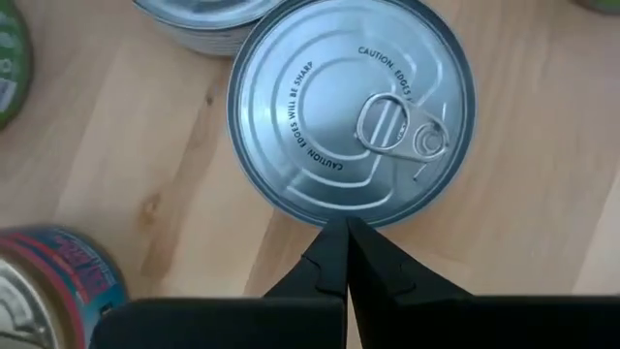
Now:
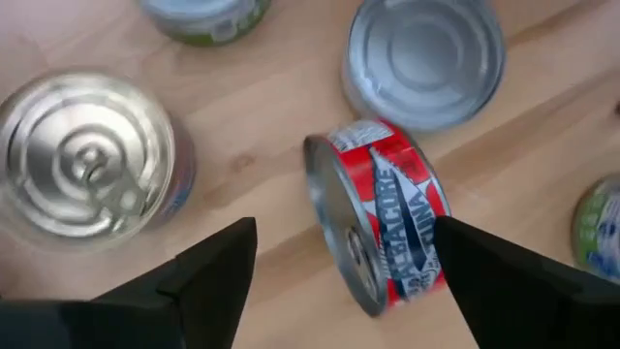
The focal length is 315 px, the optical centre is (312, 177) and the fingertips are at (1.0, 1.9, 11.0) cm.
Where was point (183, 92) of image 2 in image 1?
[28, 194]
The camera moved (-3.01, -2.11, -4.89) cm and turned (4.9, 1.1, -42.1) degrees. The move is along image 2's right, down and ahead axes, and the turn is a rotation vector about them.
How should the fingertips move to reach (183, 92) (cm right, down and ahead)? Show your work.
Same point in image 1: (28, 194)
Lens distortion: small
Corrected for the turn = (28, 194) rotated by (-4.9, -1.1, 42.1) degrees = (76, 22)
Disparity in x = 76 − 183 = -107 px
Pixels from centre = 76 − 312 = -236 px
Depth = (focal length × move right − pixels from centre × move ahead) ÷ disparity = (315 × (-3.01) − (-236) × (-4.89)) ÷ (-107) = (-948.15 − 1154.04) ÷ (-107) = -2102.19 ÷ (-107) = 19.6 cm
Right of the camera = (x − centre x) × depth ÷ focal length = (183 − 312) × 19.6 ÷ 315 = -8.0 cm
Down from the camera = (y − centre y) × depth ÷ focal length = (92 − 177) × 19.6 ÷ 315 = -5.3 cm
Offset = (right, down, depth) − fingertips = (-8.0, -5.3, 19.6) − (1.0, 1.9, 11.0) = (-9.0, -7.2, 8.6) cm
Would the fingertips close on that exact spot? no
